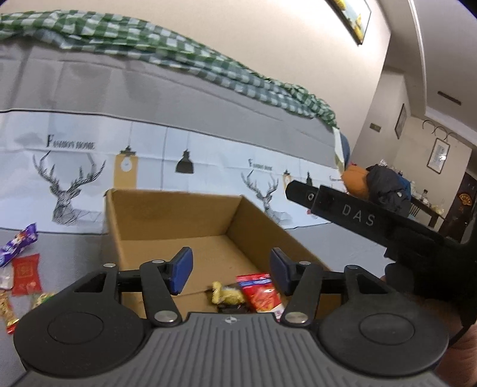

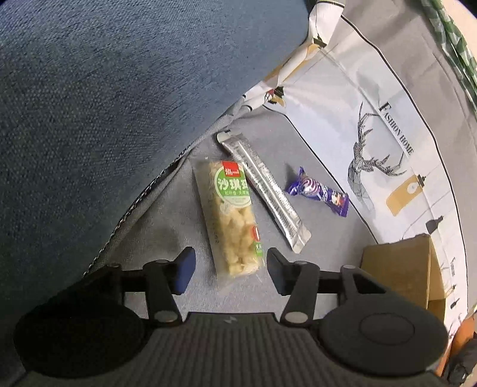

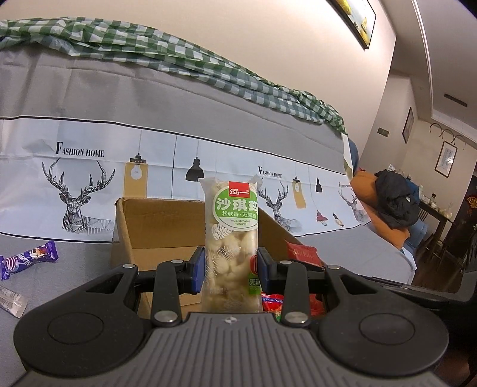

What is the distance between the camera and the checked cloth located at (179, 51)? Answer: 515 mm
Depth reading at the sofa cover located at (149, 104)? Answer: 497 mm
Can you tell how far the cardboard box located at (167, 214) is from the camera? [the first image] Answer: 378 mm
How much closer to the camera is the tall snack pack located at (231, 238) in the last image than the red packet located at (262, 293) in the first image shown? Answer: 188 mm
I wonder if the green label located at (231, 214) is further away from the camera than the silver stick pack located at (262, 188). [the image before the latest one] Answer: Nope
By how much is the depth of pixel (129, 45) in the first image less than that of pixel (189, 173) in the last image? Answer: 192 mm
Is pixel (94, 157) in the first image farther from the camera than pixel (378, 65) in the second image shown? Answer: Yep
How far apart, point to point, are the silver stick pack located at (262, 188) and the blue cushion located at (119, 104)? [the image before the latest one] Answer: 202 mm
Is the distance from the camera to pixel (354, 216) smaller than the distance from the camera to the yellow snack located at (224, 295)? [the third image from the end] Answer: Yep
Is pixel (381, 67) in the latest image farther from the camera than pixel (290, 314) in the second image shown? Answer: Yep
